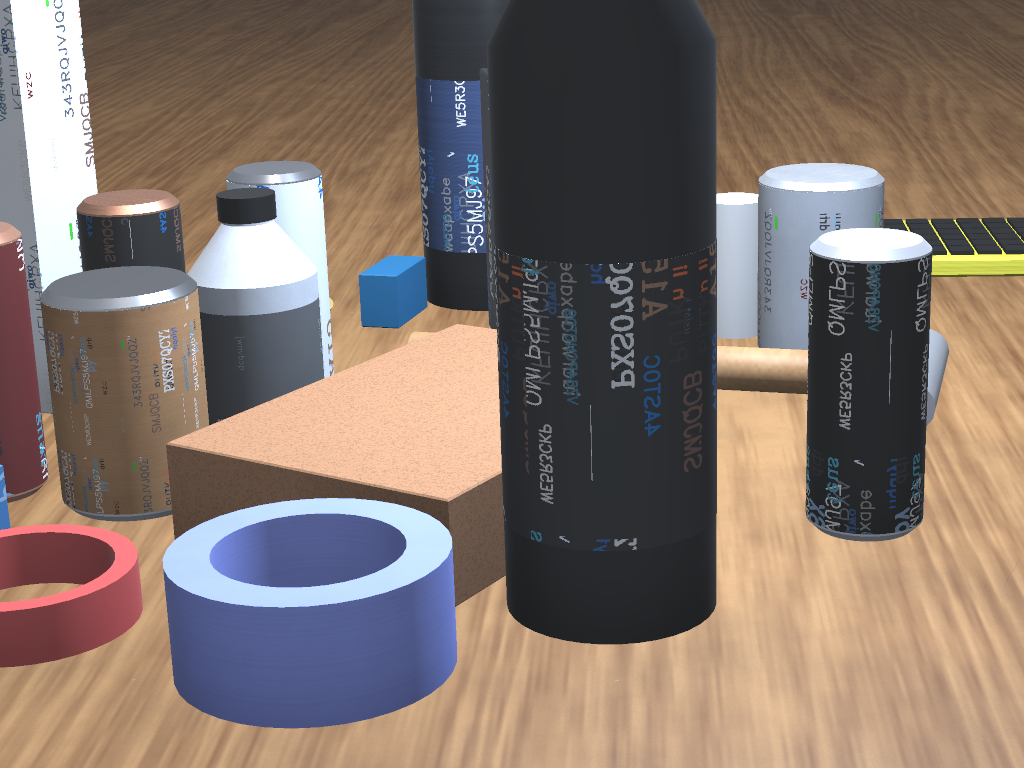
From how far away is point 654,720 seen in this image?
666mm

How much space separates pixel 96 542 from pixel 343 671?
0.584ft

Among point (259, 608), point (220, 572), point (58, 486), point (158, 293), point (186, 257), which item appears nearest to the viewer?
point (259, 608)

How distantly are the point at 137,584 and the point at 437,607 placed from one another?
150 millimetres

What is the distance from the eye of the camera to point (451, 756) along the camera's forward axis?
64.5 centimetres

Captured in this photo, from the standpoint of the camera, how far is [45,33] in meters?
1.007

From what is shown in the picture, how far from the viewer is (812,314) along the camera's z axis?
81.1 cm

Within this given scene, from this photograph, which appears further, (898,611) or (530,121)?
(898,611)

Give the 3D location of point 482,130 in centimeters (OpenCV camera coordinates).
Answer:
(-1.9, -16.1, 116.2)

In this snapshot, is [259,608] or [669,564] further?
[669,564]

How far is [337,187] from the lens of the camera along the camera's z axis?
169.2cm

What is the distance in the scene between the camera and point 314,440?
0.832 m

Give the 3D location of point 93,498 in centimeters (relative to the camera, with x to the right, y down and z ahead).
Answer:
(-19.9, 5.5, 87.4)

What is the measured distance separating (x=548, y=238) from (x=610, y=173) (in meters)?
0.035

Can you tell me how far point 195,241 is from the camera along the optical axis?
1485 millimetres

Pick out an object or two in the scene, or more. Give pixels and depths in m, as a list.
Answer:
- cylinder (737,265): 1.139 m

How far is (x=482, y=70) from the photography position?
1145mm

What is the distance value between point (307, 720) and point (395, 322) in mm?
558
